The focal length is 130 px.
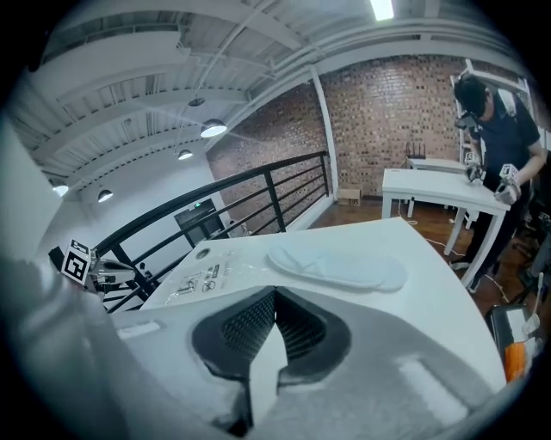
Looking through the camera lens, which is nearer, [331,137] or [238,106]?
[331,137]

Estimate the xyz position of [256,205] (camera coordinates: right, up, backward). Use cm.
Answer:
(-67.8, 49.8, -444.4)

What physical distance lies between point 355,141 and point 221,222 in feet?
20.13

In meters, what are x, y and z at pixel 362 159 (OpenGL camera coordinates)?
(1.435, 1.026, -1.844)

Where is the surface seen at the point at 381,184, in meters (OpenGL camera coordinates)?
(1.775, 0.608, -1.808)

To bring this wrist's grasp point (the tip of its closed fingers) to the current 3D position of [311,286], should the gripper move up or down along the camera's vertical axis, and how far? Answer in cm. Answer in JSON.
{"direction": "down", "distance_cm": 8.1}

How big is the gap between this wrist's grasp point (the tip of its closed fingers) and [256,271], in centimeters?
22.9

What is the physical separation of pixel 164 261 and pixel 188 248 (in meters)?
1.17

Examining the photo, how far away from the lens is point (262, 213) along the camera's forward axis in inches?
176.13

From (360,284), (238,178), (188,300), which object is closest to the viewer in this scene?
(360,284)

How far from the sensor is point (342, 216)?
6.227ft

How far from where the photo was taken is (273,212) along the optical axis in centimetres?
405.8

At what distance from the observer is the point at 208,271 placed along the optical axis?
13.98 inches

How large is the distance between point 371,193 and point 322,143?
1.29 m

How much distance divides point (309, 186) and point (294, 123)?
1383mm

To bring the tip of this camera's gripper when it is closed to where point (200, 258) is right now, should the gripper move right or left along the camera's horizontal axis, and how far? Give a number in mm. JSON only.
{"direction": "left", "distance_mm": 276}

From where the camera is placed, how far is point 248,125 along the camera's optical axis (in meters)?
2.98

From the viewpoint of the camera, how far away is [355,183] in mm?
2125

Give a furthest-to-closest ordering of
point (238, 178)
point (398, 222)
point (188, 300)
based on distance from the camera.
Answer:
point (238, 178)
point (398, 222)
point (188, 300)

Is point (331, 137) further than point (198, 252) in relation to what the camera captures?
Yes

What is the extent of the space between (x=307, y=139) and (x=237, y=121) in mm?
2233

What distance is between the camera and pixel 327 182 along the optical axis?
2452mm

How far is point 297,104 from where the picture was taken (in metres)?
2.00

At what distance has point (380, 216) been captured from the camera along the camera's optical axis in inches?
62.21

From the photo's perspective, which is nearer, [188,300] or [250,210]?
[188,300]

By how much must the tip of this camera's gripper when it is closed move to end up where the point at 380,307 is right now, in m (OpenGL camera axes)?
(0.180, -0.092, -0.050)

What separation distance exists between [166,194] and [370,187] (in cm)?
635.6
